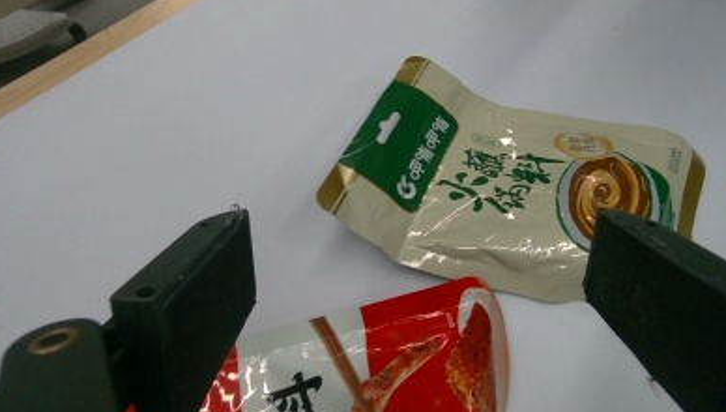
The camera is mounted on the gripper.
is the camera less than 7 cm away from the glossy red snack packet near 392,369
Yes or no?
no
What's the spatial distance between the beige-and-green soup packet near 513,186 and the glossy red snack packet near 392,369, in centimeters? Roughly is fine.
around 11 cm
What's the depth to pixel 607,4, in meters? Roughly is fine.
around 0.30 m
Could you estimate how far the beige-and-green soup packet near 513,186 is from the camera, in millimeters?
around 211 mm
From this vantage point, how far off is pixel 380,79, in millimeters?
around 286 mm
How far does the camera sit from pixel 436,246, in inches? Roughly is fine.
around 8 in
